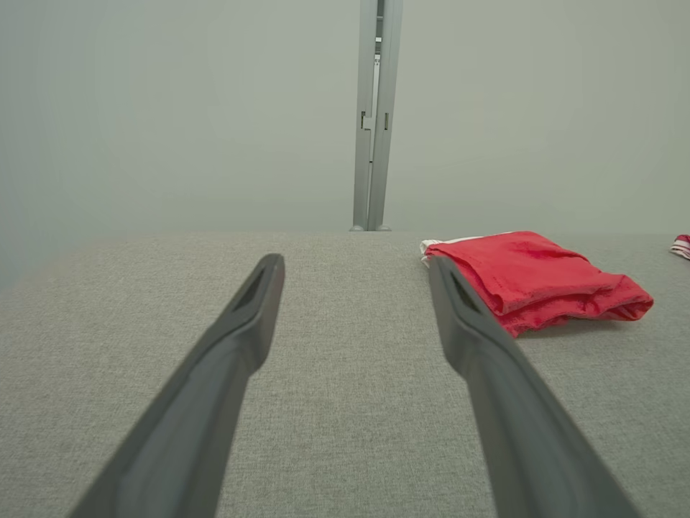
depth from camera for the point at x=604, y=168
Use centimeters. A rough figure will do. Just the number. 84
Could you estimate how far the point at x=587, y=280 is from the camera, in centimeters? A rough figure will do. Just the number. 31
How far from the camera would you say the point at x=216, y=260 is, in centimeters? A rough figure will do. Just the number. 43
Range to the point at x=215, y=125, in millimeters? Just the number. 723
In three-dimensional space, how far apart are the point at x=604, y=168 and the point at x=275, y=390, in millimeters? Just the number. 953
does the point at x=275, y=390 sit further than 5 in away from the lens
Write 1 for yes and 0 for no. 1
